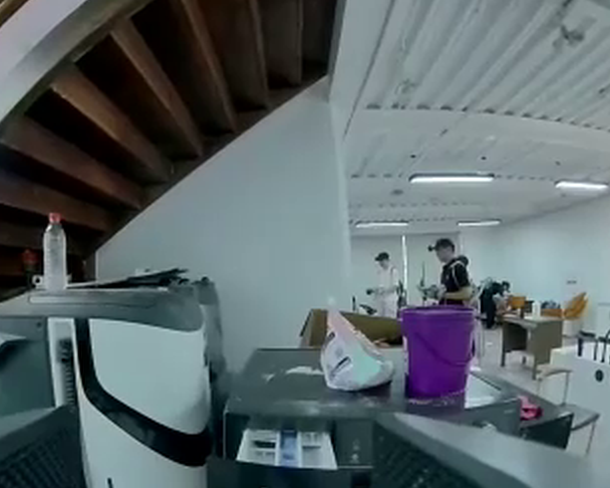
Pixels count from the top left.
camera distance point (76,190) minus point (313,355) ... 442 millimetres
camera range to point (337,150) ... 2118 millimetres
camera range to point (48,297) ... 564 millimetres
